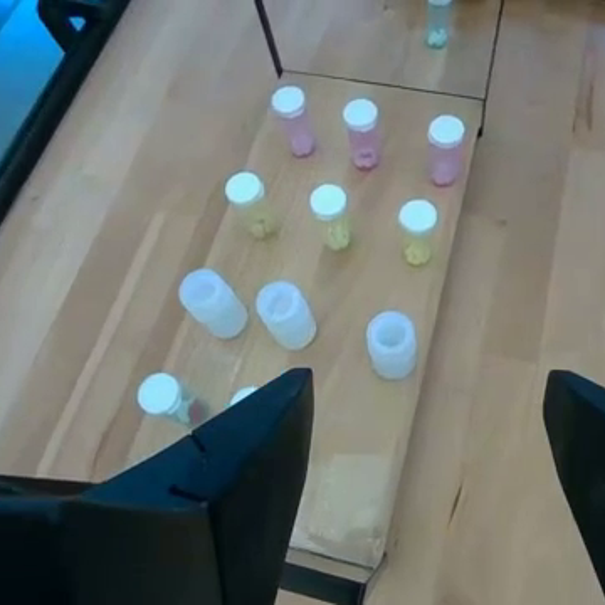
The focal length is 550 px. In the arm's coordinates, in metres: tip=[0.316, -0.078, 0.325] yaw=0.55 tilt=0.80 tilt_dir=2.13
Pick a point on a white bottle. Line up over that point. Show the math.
White bottle: pixel (283, 310)
Where the gripper would land: (399, 524)
Error right in the image: about -0.079 m
Error up in the image: about 0.128 m
Image right, in the arm's axes = (cos(yaw), sin(yaw)) = (cos(0.55), sin(0.55)) = (0.853, 0.523)
Image up, in the arm's axes = (-sin(yaw), cos(yaw)) = (-0.523, 0.853)
Move = error right * image right + error up * image up = -0.079 * (0.853, 0.523) + 0.128 * (-0.523, 0.853) = (-0.134, 0.068) m
New position = tip + move = (0.316, -0.078) + (-0.134, 0.068) = (0.182, -0.010) m
Distance to move = sqrt((-0.134)^2 + 0.068^2) = 0.150 m
Already lined up (within 0.02 m)? 0.150 >= 0.02, so no
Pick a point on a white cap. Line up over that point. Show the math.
White cap: pixel (362, 111)
Where the gripper would land: (399, 524)
Error right in the image: about -0.028 m
Error up in the image: about 0.294 m
Image right, in the arm's axes = (cos(yaw), sin(yaw)) = (cos(0.55), sin(0.55)) = (0.853, 0.523)
Image up, in the arm's axes = (-sin(yaw), cos(yaw)) = (-0.523, 0.853)
Move = error right * image right + error up * image up = -0.028 * (0.853, 0.523) + 0.294 * (-0.523, 0.853) = (-0.178, 0.236) m
New position = tip + move = (0.316, -0.078) + (-0.178, 0.236) = (0.138, 0.158) m
Distance to move = sqrt((-0.178)^2 + 0.236^2) = 0.296 m
Already lined up (within 0.02 m)? 0.296 >= 0.02, so no
